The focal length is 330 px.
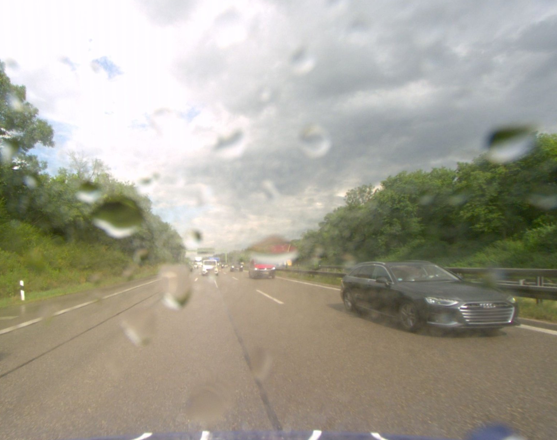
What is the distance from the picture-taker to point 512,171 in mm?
49971

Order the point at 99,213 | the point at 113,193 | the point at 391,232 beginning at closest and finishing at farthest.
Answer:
the point at 99,213 < the point at 113,193 < the point at 391,232

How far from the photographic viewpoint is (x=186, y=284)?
2366 cm

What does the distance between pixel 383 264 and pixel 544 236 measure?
2578 centimetres

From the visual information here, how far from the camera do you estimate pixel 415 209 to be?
67.6 meters

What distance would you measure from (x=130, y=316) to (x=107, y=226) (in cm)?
3810

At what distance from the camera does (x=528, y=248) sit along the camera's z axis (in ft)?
137

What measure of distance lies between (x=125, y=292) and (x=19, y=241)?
12.1 metres

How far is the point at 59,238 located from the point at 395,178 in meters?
58.3

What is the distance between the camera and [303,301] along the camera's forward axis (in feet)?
42.6

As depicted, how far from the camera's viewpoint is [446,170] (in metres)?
70.3

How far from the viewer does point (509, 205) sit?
46.8 meters

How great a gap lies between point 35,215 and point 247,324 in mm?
31707

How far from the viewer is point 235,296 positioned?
15.6m

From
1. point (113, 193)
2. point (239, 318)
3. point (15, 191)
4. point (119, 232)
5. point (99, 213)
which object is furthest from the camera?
point (119, 232)

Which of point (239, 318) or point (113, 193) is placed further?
point (113, 193)

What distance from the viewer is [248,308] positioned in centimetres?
1145

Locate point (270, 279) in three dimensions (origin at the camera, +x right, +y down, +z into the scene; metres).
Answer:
(-0.89, 5.23, 29.04)

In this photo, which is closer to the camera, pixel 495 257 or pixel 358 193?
pixel 495 257

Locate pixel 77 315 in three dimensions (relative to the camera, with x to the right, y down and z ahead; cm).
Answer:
(-672, 315, 963)

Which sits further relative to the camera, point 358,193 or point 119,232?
point 358,193

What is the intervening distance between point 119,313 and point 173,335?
14.1 ft

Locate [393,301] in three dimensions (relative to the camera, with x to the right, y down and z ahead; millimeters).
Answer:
(2507, 1906, 8074)
